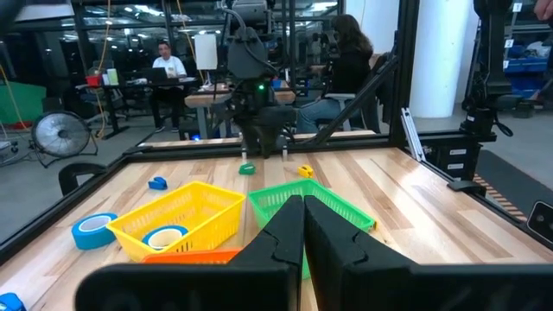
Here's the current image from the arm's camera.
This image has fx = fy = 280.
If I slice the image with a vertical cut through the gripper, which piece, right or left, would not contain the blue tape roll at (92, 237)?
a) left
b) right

b

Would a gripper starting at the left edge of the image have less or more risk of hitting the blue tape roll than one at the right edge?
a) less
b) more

b

